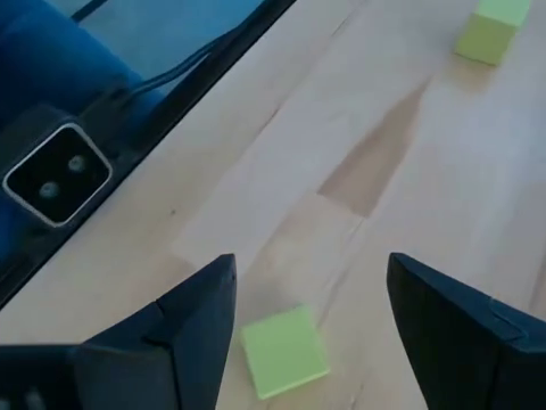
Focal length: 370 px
<question>What width must the gripper clear to close on the light green cube, in millimetres? Format: JSON</question>
<answer>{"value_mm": 35}</answer>
<question>Can you tell how far the light green cube is from the camera, in millimetres? Format: JSON</question>
<answer>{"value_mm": 163}</answer>
<question>Give an estimate of the distance between the wooden worktop at (445,195) and the light green cube at (283,350). Give it in millimetres. Format: JSON</question>
<answer>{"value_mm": 118}</answer>
